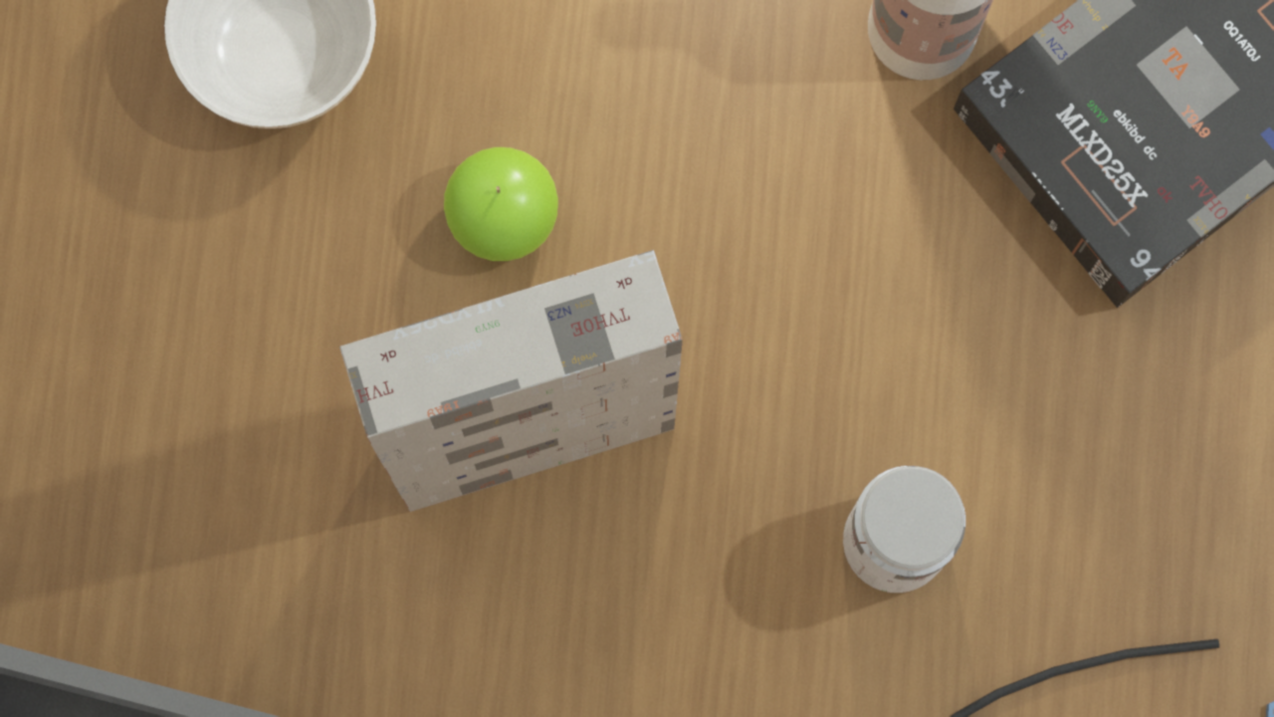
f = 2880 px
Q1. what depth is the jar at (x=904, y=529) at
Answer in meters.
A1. 1.79

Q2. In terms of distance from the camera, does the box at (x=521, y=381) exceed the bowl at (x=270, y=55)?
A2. Nope

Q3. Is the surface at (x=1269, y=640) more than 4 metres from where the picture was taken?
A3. Nope

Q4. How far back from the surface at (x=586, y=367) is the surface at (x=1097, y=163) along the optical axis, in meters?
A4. 0.30

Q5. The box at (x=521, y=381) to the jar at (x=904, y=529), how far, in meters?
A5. 0.31

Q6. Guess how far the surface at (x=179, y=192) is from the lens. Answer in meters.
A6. 1.96

